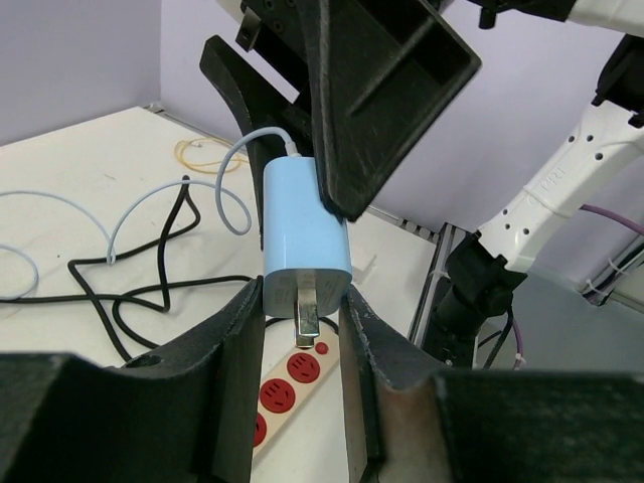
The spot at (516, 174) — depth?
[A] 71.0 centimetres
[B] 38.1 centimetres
A

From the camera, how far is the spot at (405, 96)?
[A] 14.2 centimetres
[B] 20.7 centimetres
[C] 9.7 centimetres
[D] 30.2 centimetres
A

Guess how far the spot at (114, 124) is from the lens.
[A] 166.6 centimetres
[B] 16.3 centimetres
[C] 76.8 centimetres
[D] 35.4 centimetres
C

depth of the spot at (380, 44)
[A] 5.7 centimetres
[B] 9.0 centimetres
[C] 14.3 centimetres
C

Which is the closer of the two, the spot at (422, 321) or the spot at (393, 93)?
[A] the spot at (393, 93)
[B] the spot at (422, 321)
A

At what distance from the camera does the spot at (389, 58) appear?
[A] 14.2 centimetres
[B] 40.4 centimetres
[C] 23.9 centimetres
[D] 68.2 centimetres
A

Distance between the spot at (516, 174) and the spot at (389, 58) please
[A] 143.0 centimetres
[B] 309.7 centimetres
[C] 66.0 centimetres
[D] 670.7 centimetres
C

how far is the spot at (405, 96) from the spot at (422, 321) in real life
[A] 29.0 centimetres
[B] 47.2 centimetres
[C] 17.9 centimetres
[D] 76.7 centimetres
B

